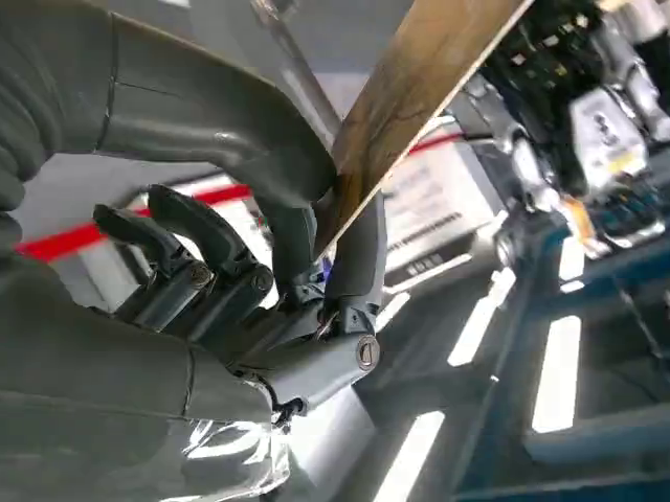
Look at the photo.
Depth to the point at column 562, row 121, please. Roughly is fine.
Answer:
Roughly 1.86 meters.
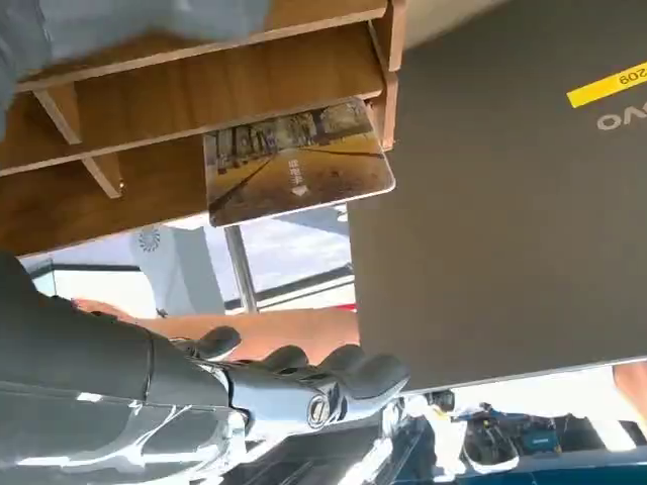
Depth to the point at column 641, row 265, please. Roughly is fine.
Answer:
Roughly 0.21 meters.
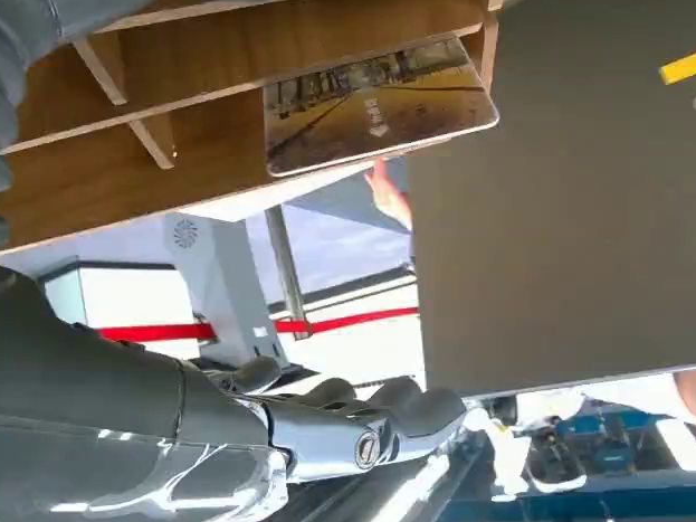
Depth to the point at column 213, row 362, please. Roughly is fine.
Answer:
Roughly 1.45 meters.
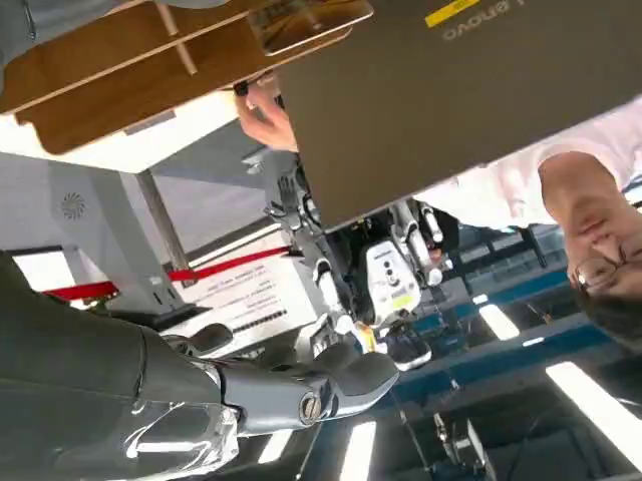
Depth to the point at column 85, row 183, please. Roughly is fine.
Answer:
Roughly 1.46 meters.
